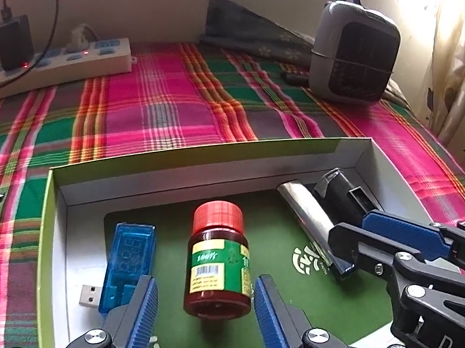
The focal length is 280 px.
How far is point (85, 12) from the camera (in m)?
0.308
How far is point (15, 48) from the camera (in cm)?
24.6
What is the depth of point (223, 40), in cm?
38.1
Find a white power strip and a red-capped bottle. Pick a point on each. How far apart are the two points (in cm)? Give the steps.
White power strip: pixel (107, 56), depth: about 28.4 cm
Red-capped bottle: pixel (218, 290), depth: about 11.6 cm
Gap across the image: about 25.0 cm
Depth gap = 28.4 - 11.6 = 16.8 cm
Straight-line distance = sqrt(gap across the image^2 + depth gap^2) = sqrt(25.0^2 + 16.8^2) = 30.1 cm
